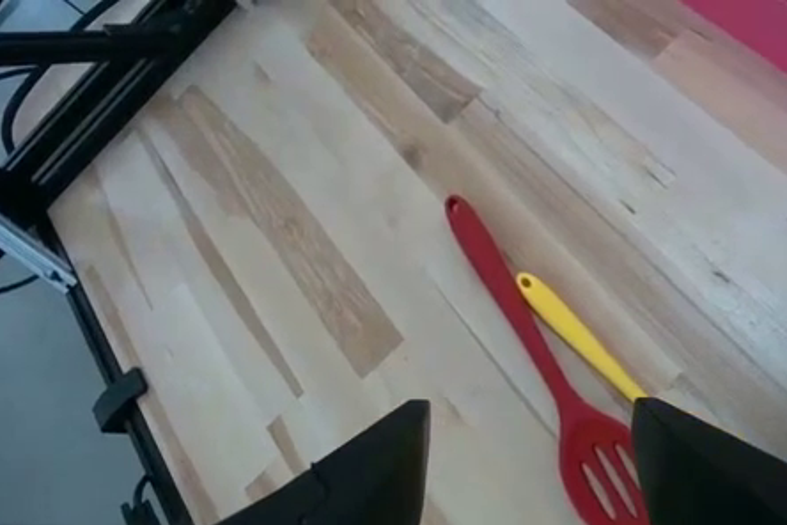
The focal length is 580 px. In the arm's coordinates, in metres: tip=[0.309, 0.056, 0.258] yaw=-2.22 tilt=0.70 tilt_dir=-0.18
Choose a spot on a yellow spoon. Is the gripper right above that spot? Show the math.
Yellow spoon: at (584, 343)
Going straight down, the gripper lands at: (651, 454)
Error right in the image ≈ -0.036 m
Error up in the image ≈ 0.071 m
Image right, in the arm's axes = (cos(yaw), sin(yaw)) = (cos(-2.22), sin(-2.22)) = (-0.605, -0.797)
Image up, in the arm's axes = (-sin(yaw), cos(yaw)) = (0.797, -0.605)
Move = error right · image right + error up · image up = -0.036 · (-0.605, -0.797) + 0.071 · (0.797, -0.605) = (0.078, -0.014) m
New position = tip + move = (0.309, 0.056) + (0.078, -0.014) = (0.387, 0.042) m
Length of the move = √(0.078² + (-0.014)²) = 0.079 m
Lined up (within 0.02 m)? 0.079 ≥ 0.02, so no
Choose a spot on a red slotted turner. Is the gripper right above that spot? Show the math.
Red slotted turner: at (537, 353)
Going straight down, the gripper lands at: (651, 454)
Error right in the image ≈ -0.067 m
Error up in the image ≈ 0.065 m
Image right, in the arm's axes = (cos(yaw), sin(yaw)) = (cos(-2.22), sin(-2.22)) = (-0.605, -0.797)
Image up, in the arm's axes = (-sin(yaw), cos(yaw)) = (0.797, -0.605)
Move = error right · image right + error up · image up = -0.067 · (-0.605, -0.797) + 0.065 · (0.797, -0.605) = (0.092, 0.014) m
New position = tip + move = (0.309, 0.056) + (0.092, 0.014) = (0.401, 0.070) m
Length of the move = √(0.092² + 0.014²) = 0.093 m
Lined up (within 0.02 m)? 0.093 ≥ 0.02, so no
